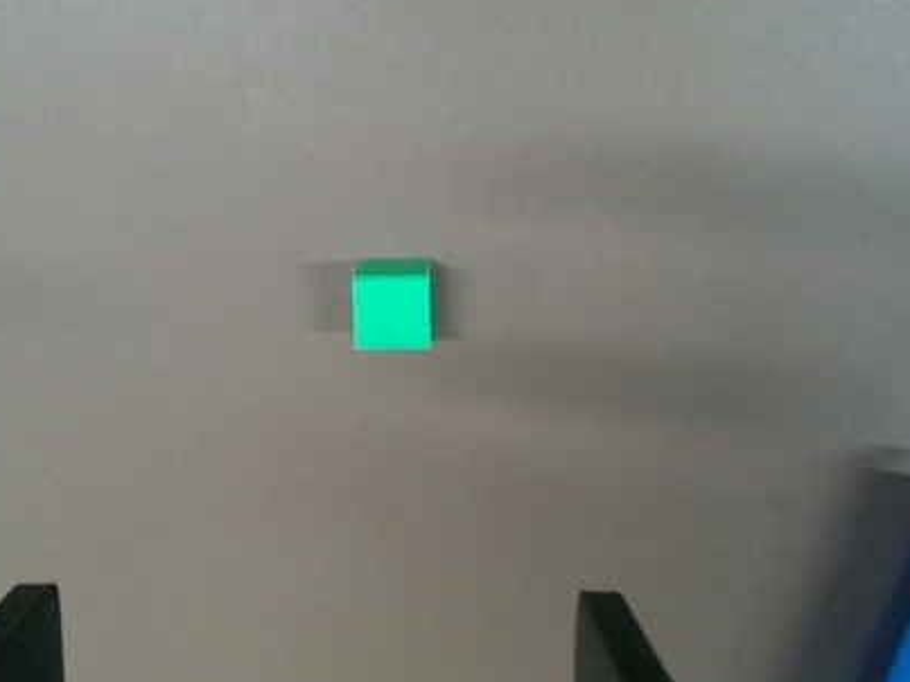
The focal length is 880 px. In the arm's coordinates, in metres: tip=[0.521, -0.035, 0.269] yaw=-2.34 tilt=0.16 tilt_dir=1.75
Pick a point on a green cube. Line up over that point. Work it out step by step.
Green cube: at (391, 287)
Where the gripper would land: (399, 342)
Error right in the picture ≈ -0.003 m
Error up in the picture ≈ 0.025 m
Picture right, in the arm's axes = (cos(yaw), sin(yaw)) = (cos(-2.34), sin(-2.34)) = (-0.696, -0.718)
Picture up, in the arm's axes = (-sin(yaw), cos(yaw)) = (0.718, -0.696)
Move = error right × picture right + error up × picture up = -0.003 × (-0.696, -0.718) + 0.025 × (0.718, -0.696) = (0.020, -0.015) m
New position = tip + move = (0.521, -0.035) + (0.020, -0.015) = (0.541, -0.050) m
Distance to move = √(0.020² + (-0.015)²) = 0.025 m
Already lined up (within 0.02 m)? 0.025 ≥ 0.02, so no
